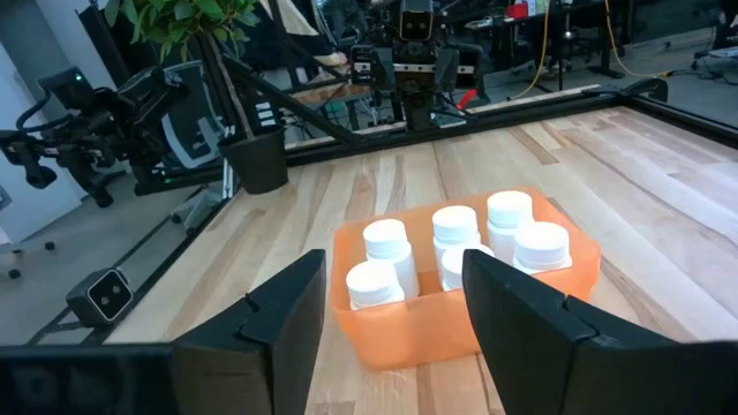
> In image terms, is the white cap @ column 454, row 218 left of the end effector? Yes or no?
No.
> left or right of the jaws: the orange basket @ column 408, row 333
Right.
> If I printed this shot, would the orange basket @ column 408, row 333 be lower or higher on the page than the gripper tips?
Lower.
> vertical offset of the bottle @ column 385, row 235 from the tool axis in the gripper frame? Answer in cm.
Down: 6 centimeters.
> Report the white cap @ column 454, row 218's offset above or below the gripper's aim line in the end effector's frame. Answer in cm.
Down: 4 centimeters.
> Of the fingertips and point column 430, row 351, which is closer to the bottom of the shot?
Point column 430, row 351.
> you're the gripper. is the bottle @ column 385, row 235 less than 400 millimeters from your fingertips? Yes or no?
Yes.
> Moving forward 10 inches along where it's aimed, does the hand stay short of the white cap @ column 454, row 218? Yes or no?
No.
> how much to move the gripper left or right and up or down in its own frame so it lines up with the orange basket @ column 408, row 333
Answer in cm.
Right: 2 centimeters; down: 11 centimeters.
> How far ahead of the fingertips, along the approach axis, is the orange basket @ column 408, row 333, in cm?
11 centimeters.
